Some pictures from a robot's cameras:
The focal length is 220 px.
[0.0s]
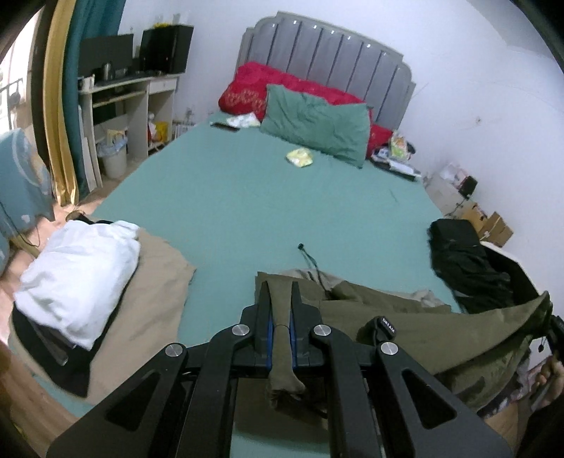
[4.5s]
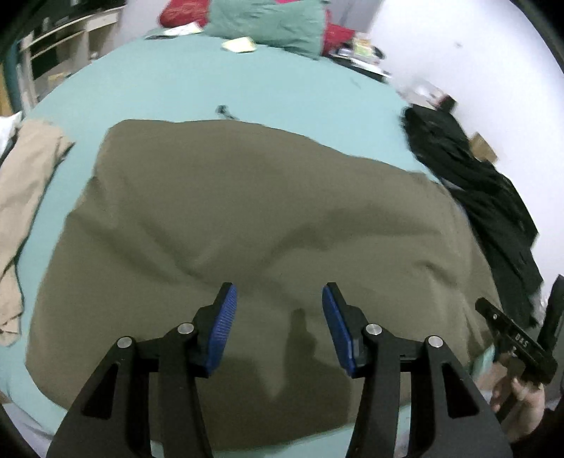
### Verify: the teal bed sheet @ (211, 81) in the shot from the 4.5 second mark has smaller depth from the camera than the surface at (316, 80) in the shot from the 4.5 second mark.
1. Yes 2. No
1.

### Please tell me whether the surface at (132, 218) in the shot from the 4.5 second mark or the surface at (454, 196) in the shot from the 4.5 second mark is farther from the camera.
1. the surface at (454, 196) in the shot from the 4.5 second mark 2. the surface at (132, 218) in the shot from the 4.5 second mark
1.

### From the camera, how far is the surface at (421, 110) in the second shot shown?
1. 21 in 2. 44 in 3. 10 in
1.

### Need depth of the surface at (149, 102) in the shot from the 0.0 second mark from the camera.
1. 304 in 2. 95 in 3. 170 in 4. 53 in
4.

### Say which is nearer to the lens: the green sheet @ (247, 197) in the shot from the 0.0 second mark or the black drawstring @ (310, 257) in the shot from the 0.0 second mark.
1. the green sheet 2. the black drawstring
2.

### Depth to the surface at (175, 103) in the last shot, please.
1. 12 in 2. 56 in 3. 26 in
1.

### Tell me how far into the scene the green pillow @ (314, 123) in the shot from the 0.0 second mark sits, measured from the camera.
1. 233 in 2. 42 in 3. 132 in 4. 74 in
2.

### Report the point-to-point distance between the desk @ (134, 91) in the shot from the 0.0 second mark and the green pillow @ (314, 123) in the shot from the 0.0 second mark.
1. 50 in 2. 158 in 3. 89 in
1.

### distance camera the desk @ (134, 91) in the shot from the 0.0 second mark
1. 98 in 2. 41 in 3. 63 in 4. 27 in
2.

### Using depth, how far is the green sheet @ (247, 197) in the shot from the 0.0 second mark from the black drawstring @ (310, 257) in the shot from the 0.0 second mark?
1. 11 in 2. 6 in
1.

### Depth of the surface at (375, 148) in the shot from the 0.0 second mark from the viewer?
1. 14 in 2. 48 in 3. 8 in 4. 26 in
2.

